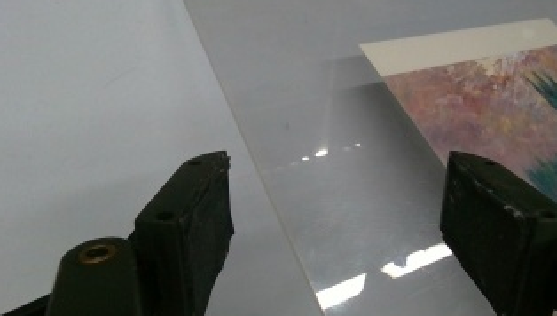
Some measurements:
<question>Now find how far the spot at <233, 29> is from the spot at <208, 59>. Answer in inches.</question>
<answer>around 0.9 inches</answer>
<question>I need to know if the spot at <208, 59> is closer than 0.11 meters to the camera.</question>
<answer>no</answer>
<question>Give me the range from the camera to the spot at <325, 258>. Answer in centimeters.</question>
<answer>around 15.5 centimeters</answer>
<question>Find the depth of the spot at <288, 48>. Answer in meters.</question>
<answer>around 0.200 meters</answer>
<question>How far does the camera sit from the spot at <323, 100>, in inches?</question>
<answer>around 7.5 inches</answer>
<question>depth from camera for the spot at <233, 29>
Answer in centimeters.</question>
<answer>around 19.8 centimeters</answer>
